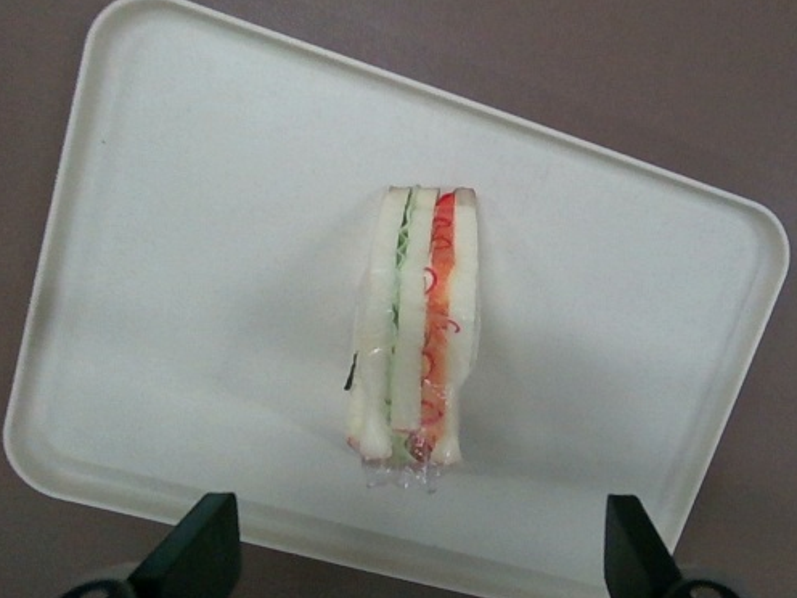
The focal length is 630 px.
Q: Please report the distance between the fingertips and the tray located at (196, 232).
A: Roughly 8.8 inches
